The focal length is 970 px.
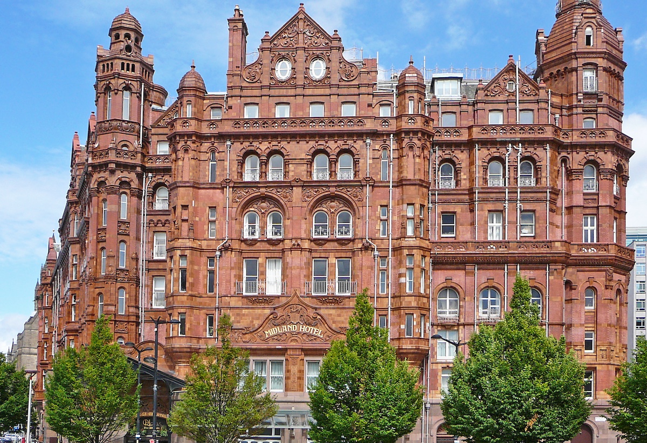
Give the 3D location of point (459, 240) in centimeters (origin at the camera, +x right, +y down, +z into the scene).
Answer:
(1058, 147, 7556)

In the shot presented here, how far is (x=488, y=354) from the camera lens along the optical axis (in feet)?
179

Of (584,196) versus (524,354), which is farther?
(584,196)

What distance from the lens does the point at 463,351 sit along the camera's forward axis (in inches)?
2913

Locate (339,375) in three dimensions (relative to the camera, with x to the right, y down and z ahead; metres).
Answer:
(0.98, 9.13, 57.59)

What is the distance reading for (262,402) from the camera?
199 feet

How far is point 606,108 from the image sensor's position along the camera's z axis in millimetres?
77000

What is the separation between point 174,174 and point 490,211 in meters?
25.1

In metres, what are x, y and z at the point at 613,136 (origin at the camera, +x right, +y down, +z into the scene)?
(22.86, -6.68, 76.44)

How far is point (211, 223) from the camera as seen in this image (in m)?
76.0

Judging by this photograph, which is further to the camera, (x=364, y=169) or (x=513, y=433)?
(x=364, y=169)

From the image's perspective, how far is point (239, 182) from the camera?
75938mm

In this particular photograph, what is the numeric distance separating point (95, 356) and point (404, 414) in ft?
76.0

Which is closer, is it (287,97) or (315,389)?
(315,389)

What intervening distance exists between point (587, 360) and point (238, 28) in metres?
38.4

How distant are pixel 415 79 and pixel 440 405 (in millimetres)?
25637

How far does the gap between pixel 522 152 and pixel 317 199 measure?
16.6m

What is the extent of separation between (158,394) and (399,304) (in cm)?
1996

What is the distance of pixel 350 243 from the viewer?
7456 centimetres

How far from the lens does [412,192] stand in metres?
73.9

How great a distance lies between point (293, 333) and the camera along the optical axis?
239 ft
